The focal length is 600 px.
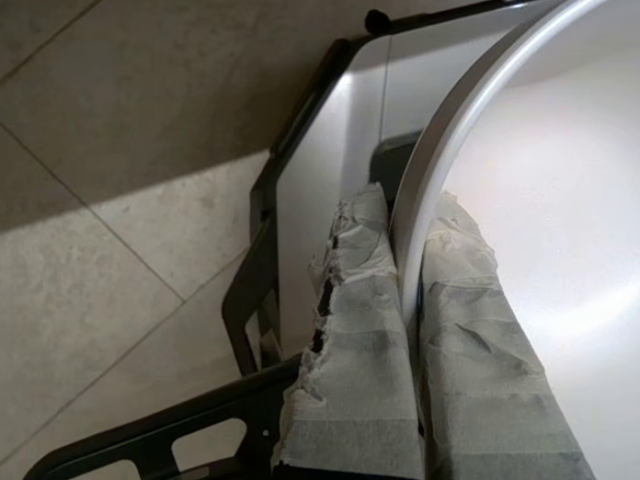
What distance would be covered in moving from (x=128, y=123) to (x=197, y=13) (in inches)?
5.99

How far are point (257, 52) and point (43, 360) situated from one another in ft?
1.535

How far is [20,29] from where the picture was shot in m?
0.666

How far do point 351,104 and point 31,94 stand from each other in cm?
38.8

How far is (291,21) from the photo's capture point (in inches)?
28.71

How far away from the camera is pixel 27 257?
0.729 metres

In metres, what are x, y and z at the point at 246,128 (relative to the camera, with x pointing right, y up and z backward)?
(-0.090, 0.139, -0.750)

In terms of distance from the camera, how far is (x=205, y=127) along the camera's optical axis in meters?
0.738

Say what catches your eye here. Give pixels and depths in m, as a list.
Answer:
- pale tiled floor (38, 91): 0.686 m

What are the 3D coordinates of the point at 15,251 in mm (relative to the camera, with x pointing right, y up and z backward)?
(-361, -14, -725)

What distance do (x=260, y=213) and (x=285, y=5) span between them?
0.966 ft

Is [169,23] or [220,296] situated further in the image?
[220,296]

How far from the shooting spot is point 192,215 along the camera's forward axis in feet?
2.498

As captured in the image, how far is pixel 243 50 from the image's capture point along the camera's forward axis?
72.5 centimetres

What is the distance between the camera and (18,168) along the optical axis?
2.304 feet

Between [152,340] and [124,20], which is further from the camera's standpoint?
[152,340]

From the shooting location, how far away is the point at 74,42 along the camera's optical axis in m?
0.682
